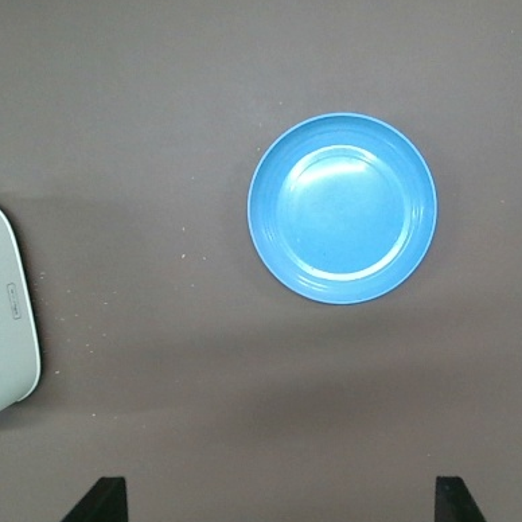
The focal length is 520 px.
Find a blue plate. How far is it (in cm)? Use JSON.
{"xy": [343, 203], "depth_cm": 56.3}
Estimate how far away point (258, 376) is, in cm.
59.6
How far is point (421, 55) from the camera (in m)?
0.546
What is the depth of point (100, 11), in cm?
53.3
